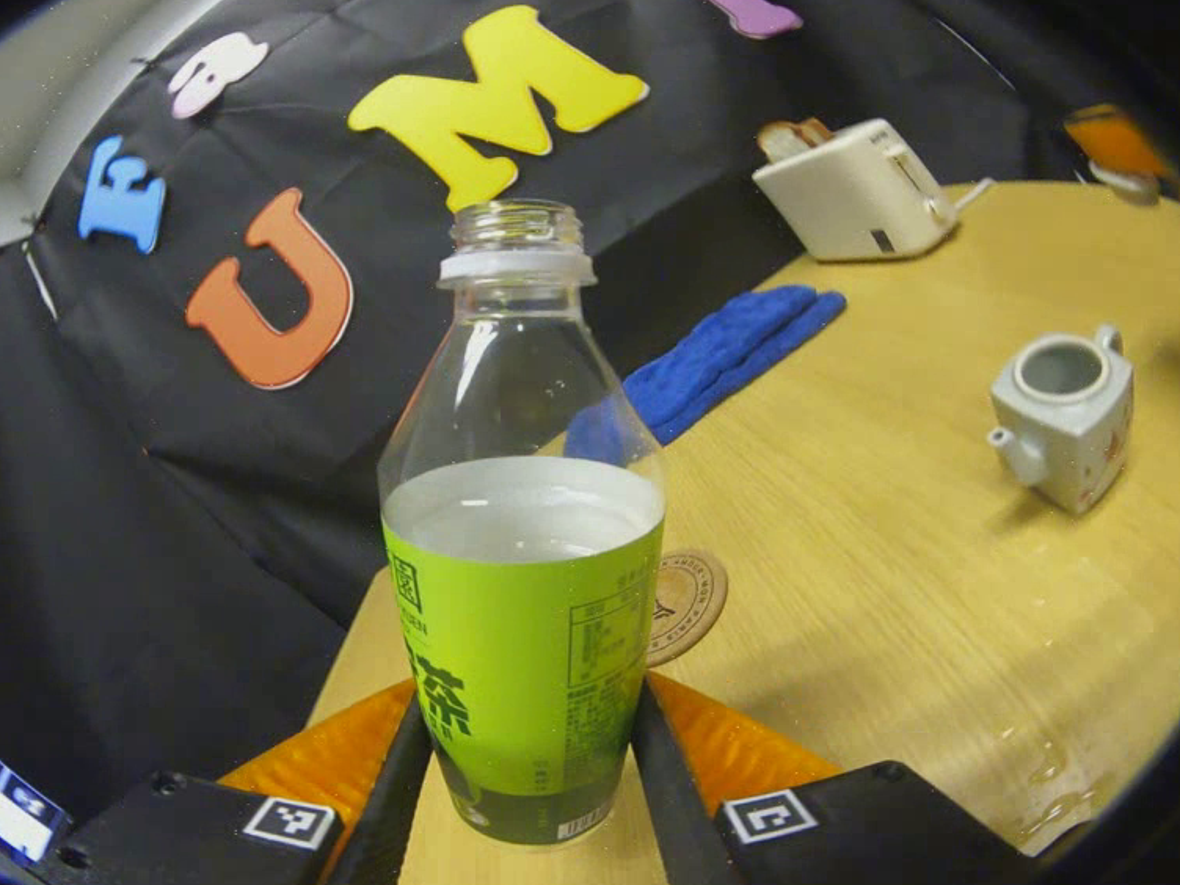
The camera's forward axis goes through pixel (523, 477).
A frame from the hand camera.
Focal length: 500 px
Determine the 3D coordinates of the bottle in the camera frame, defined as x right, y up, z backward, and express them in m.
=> (-0.001, 0.001, -0.085)
